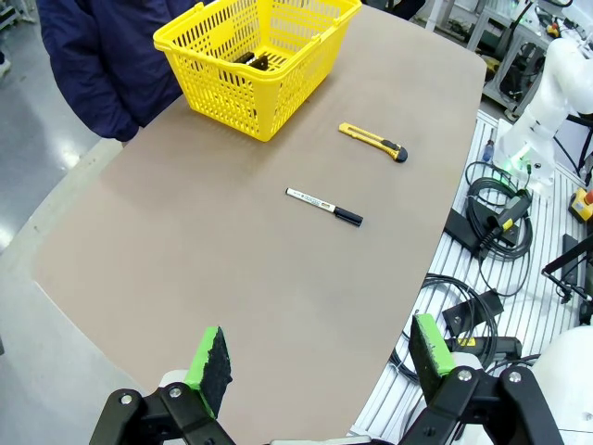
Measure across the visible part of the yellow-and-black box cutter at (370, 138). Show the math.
Physical span ~ 14.4 cm
Endpoints: (341, 123), (406, 157)
Apparent span = sqrt((406 - 341)**2 + (157 - 123)**2) = 73 px
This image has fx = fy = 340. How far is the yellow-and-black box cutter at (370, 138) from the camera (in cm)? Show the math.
Distance = focal length * physical span / apparent span = 340 * 14.4 / 73 = 67.1 cm
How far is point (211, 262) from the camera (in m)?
0.501
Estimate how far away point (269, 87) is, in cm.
45.6
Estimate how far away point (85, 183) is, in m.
1.581
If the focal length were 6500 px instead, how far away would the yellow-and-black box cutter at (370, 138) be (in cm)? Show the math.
Distance = focal length * physical span / apparent span = 6500 * 14.4 / 73 = 1282.2 cm
